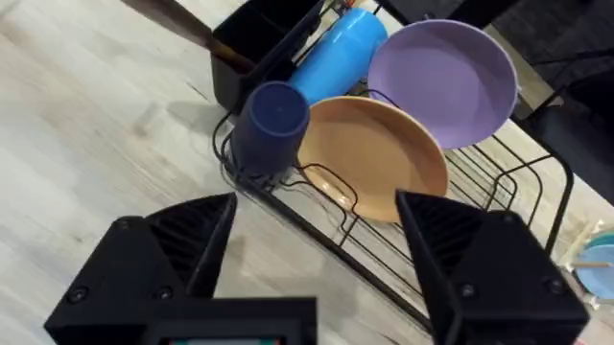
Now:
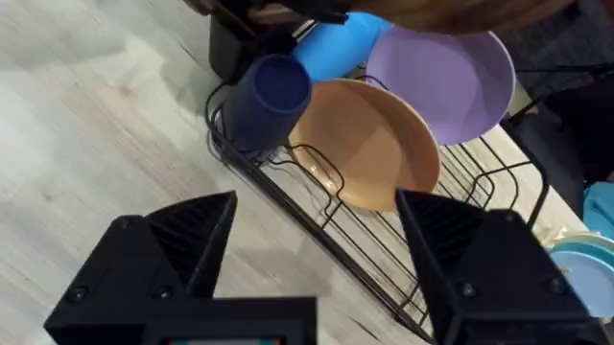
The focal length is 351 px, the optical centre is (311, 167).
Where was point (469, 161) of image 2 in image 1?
[486, 162]
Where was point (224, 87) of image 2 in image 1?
[230, 118]
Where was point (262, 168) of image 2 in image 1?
[275, 191]
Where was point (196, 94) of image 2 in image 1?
[205, 128]
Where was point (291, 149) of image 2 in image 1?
[302, 169]
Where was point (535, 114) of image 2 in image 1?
[560, 105]
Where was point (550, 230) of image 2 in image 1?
[585, 224]
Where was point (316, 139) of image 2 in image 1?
[324, 157]
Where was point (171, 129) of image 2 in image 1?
[186, 163]
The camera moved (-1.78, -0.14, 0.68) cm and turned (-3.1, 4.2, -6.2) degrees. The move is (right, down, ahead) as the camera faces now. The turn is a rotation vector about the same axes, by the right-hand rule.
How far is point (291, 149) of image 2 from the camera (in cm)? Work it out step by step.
In image 1: (302, 169)
Lens distortion: small
Without the rotation = (302, 169) rotated by (3.1, -4.2, 6.2) degrees = (277, 148)
Parallax in x = 277 - 291 = -14 px
Pixels from centre = 277 - 311 = -34 px
Depth = (focal length * move right - pixels from centre * move ahead) / parallax = (351 * (-1.78) - (-34) * 0.68) / (-14) = (-624.78 - (-23.12)) / (-14) = -601.66 / (-14) = 43.0 cm
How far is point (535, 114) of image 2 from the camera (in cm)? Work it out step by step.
In image 1: (560, 105)
Lens distortion: small
Without the rotation = (560, 105) rotated by (3.1, -4.2, 6.2) degrees = (531, 114)
Parallax in x = 531 - 535 = -4 px, too small to triangulate
Depth by eye ≈ 136.4 cm
